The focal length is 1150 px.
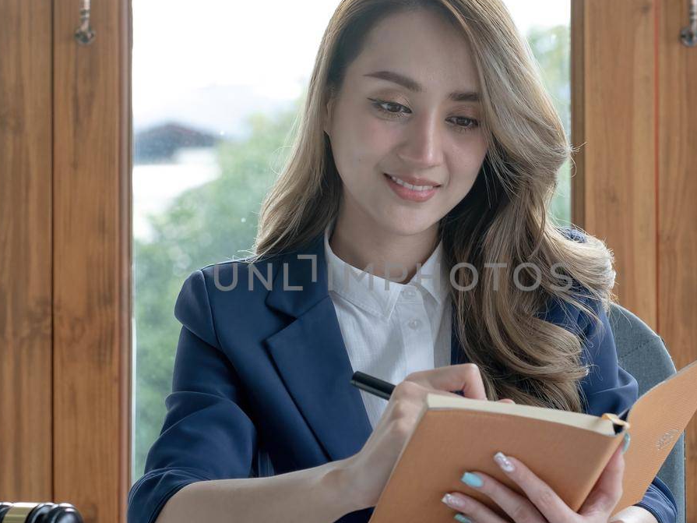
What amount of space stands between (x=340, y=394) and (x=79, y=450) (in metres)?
0.93

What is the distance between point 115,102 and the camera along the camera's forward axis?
2.26m

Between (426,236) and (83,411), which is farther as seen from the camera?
(83,411)

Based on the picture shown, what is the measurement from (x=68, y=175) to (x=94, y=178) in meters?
0.05

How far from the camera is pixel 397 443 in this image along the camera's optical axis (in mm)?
1039

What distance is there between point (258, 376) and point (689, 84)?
1196 millimetres

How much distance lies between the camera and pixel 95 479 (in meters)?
2.22

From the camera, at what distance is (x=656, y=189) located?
2215mm

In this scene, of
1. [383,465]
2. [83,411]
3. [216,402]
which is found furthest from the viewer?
[83,411]

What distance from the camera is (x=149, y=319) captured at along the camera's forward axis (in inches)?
90.3

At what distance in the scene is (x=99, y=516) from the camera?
2.21 m

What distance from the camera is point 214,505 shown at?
4.11 ft

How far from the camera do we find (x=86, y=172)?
2.25 m

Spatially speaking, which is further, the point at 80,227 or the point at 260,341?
the point at 80,227

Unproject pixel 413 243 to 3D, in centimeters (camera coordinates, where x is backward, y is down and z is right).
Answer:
(-167, -3, 9)

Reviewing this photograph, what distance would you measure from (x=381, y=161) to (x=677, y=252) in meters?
0.87

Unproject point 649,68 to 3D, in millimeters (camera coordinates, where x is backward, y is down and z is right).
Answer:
(-2228, -378, 590)

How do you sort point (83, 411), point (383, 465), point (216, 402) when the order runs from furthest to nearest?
point (83, 411), point (216, 402), point (383, 465)

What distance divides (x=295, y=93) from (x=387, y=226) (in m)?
0.81

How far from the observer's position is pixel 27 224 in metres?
2.25

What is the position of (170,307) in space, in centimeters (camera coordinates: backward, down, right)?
(-229, 9, -35)

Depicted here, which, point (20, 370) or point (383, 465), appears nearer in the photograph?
point (383, 465)

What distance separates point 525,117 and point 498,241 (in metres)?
0.18
